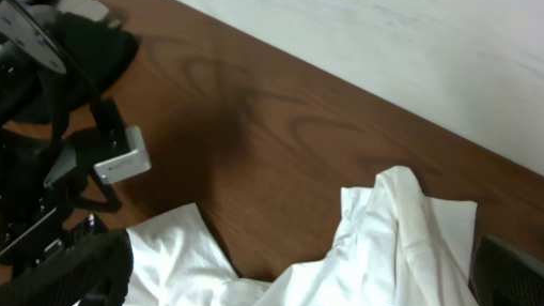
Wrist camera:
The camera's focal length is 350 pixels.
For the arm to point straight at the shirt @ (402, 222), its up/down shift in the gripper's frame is 16 cm down.
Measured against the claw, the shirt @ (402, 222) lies right.
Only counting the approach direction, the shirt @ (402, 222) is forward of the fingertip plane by 22 cm.
